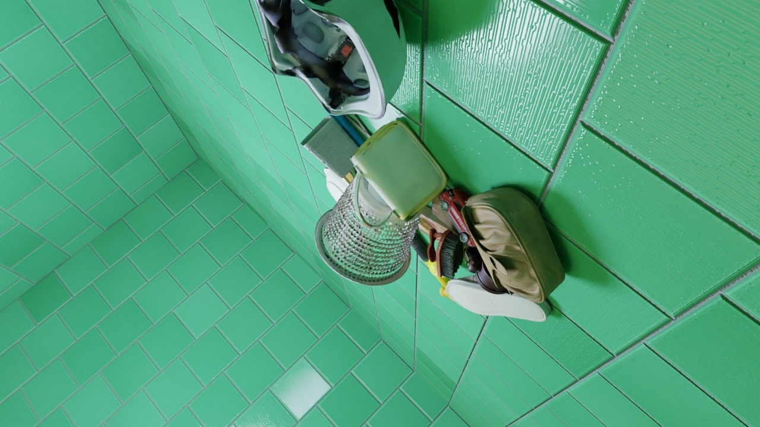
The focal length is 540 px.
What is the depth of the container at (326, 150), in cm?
121.6
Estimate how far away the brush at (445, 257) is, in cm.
113.1
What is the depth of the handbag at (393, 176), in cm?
101.4
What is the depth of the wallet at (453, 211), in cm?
108.0
